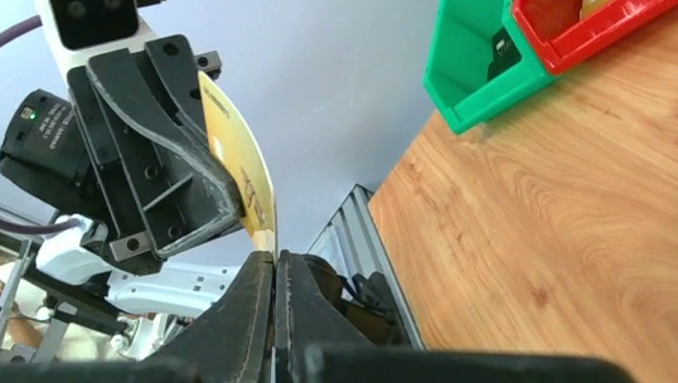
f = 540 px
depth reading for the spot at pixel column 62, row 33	25.4 cm.
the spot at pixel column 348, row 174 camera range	80.7 cm.
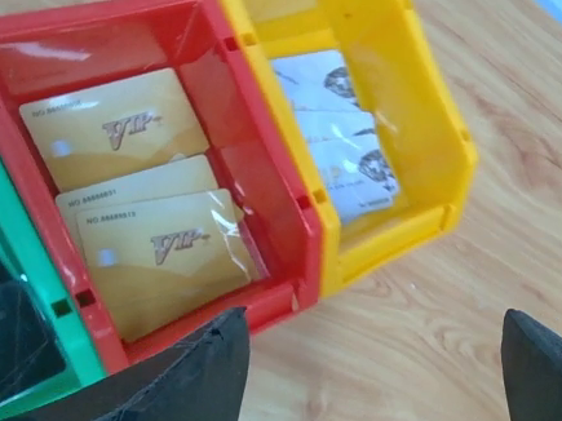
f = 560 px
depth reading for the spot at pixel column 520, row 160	45.8 cm.
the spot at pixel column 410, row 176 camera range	39.2 cm.
